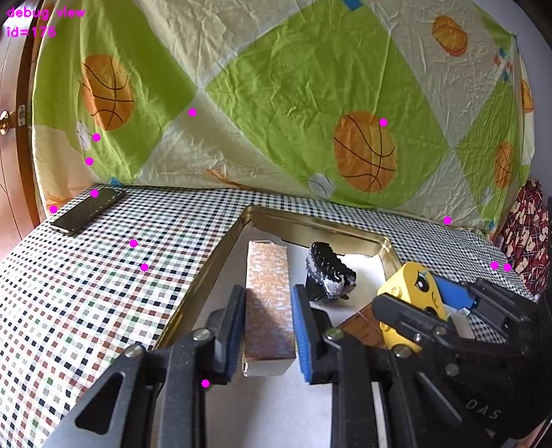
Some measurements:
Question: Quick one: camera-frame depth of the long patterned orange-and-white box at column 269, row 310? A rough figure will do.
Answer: 4 inches

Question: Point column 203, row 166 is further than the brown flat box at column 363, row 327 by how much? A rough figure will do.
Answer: 9 inches

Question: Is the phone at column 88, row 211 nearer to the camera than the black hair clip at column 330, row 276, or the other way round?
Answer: the black hair clip

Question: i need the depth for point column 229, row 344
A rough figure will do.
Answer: 3 inches

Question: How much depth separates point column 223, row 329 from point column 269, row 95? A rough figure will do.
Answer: 10 inches

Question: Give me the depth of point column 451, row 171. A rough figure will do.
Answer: 17 inches

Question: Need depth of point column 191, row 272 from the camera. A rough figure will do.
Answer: 9 inches

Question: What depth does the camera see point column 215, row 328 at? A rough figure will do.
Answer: 3 inches

